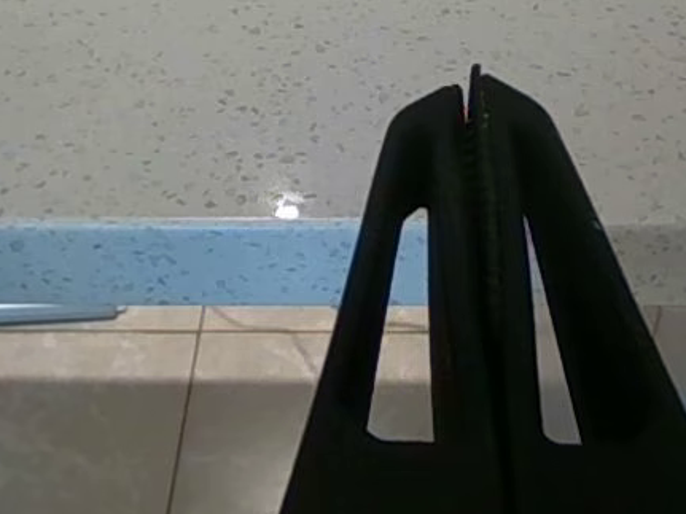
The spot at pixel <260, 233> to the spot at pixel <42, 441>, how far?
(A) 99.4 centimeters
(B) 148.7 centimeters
(A) 99.4 centimeters
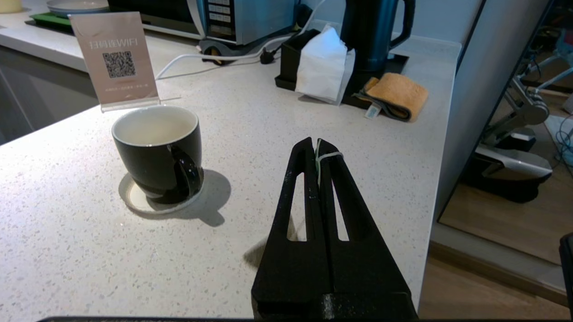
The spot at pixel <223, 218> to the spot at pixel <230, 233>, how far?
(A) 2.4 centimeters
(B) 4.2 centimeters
(A) 2.4 centimeters
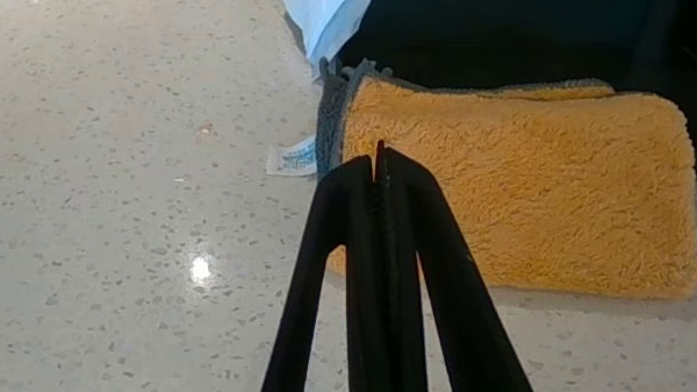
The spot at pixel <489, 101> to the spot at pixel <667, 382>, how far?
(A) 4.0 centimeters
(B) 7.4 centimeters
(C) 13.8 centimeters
(C) 13.8 centimeters
